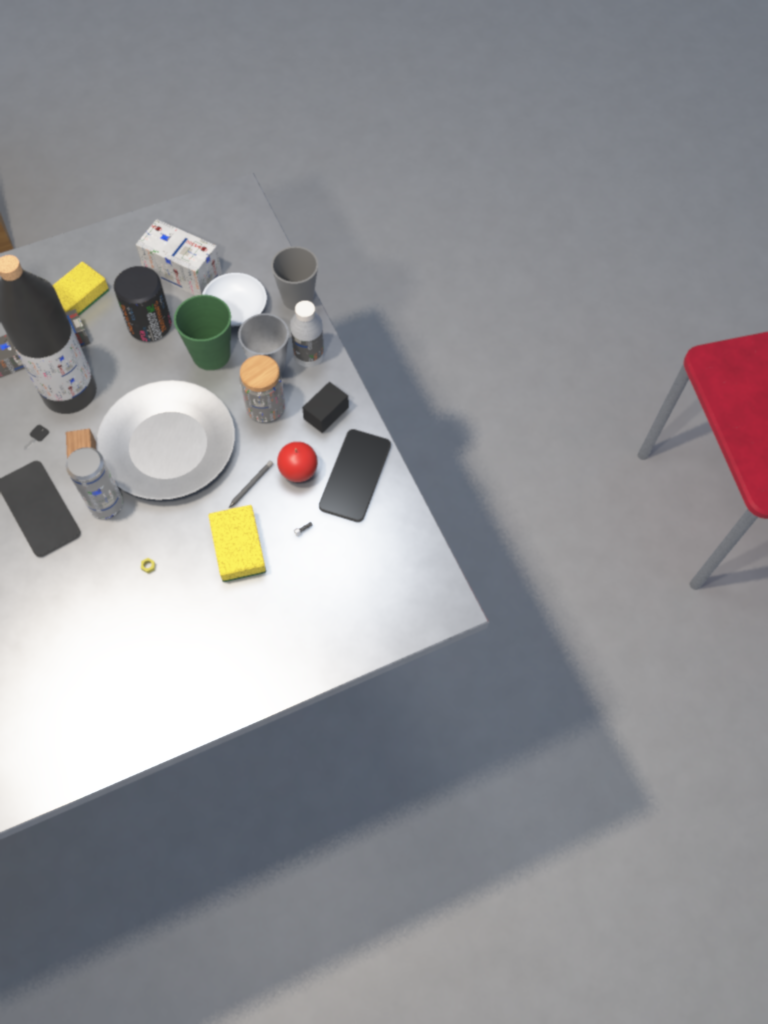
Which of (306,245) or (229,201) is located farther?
(306,245)

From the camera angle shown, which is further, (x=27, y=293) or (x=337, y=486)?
(x=337, y=486)

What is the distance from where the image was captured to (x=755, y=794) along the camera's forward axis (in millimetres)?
2283

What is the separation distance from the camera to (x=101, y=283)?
1673mm

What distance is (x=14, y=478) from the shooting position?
1.534 metres

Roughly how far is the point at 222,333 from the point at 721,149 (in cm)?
225.1

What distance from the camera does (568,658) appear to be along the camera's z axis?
241.6cm

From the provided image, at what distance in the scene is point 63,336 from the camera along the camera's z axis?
1451 millimetres

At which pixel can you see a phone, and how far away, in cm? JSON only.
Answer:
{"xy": [38, 509], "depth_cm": 151.2}

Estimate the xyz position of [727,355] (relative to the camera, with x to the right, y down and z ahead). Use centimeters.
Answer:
(77.5, -35.3, 225.4)

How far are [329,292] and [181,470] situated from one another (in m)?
1.457

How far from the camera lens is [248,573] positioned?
1467 mm

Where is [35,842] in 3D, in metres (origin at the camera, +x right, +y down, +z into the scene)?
(-0.771, 0.731, 2.209)

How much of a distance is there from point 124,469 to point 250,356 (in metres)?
0.263

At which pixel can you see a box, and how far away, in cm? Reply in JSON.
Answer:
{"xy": [325, 407], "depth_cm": 156.5}

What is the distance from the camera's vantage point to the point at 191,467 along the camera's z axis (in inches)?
61.13

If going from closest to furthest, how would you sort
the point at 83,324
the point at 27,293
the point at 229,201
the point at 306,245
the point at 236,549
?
the point at 27,293 < the point at 236,549 < the point at 83,324 < the point at 229,201 < the point at 306,245

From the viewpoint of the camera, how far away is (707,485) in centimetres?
262.9

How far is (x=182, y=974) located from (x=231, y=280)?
4.701 feet
